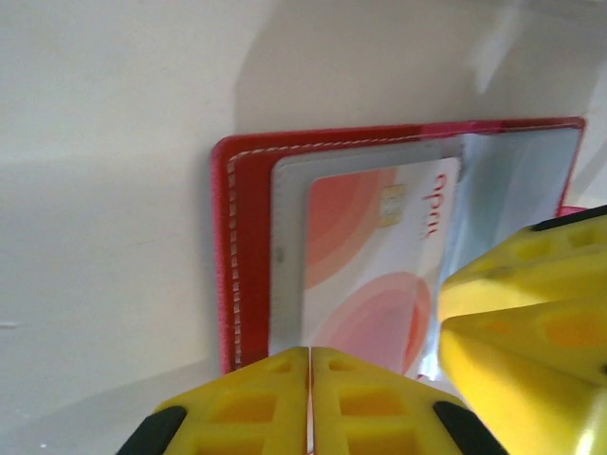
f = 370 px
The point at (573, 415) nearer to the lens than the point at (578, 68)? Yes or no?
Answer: yes
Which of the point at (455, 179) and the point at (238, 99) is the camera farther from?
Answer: point at (455, 179)
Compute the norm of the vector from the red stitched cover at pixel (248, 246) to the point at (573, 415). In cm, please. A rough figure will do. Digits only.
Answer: 7
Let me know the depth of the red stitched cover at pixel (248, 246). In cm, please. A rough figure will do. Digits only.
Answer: 8
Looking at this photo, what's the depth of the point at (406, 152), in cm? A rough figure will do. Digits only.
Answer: 10
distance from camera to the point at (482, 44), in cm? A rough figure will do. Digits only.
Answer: 11
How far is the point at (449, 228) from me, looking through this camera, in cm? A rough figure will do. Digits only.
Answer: 12
